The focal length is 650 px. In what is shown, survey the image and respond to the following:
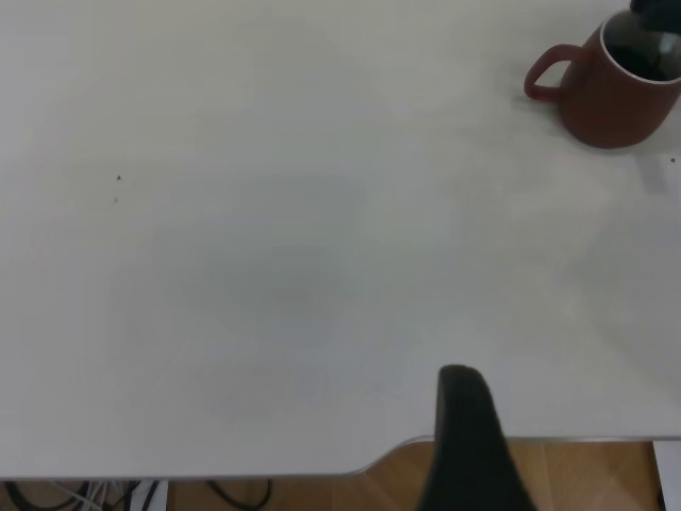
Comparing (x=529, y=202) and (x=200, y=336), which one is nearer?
(x=200, y=336)

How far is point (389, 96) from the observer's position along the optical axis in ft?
1.94

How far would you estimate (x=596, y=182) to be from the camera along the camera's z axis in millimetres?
567

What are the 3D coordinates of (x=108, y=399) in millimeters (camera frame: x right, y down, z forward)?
(-166, 94, 454)

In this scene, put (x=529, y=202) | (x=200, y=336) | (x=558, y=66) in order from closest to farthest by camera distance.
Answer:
(x=200, y=336) → (x=529, y=202) → (x=558, y=66)

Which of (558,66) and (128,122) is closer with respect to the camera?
(128,122)

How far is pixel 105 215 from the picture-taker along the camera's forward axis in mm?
516

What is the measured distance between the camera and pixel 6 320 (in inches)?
18.63

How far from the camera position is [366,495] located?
3.797ft

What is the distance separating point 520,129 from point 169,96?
31.1 centimetres

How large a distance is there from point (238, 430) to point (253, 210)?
17.7 centimetres

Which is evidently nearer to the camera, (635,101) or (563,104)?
(635,101)

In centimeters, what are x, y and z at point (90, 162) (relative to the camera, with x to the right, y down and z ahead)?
(-21.0, -8.3, 53.7)

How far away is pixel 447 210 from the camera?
54.3 centimetres

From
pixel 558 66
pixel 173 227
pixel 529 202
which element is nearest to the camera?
pixel 173 227

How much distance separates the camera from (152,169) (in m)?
0.54

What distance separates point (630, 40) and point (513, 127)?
11.7 centimetres

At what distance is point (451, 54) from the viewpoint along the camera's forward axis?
0.62 metres

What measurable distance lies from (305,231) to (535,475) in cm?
85.3

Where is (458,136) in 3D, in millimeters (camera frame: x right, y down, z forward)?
(98, -112, 578)

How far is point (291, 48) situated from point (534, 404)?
1.244 feet

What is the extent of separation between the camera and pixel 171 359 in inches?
18.48

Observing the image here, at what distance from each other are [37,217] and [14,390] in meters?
0.14
